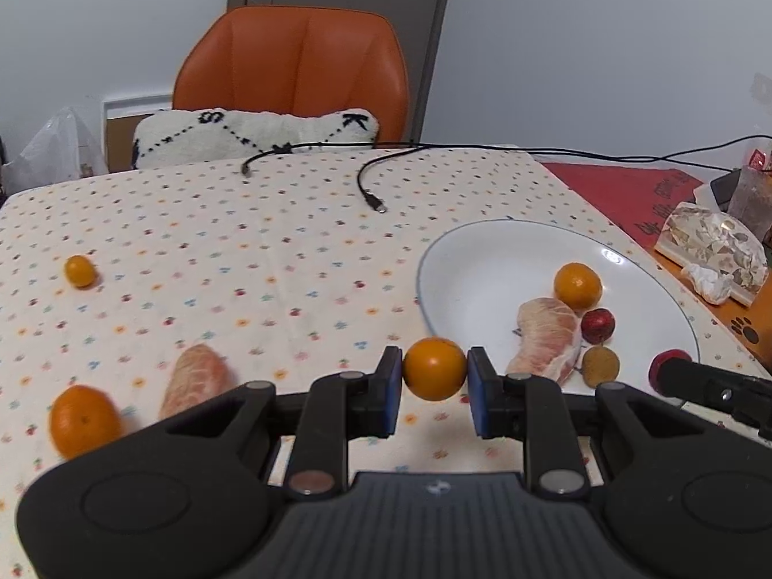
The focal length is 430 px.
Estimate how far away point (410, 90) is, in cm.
177.7
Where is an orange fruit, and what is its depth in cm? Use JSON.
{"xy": [433, 363], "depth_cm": 13.9}
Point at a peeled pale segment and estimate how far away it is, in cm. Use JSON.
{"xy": [548, 324], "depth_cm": 27.7}
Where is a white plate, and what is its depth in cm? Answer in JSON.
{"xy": [474, 278], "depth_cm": 31.7}
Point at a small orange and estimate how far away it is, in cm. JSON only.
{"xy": [577, 285], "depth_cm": 30.4}
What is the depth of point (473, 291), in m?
0.311
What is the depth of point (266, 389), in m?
0.097
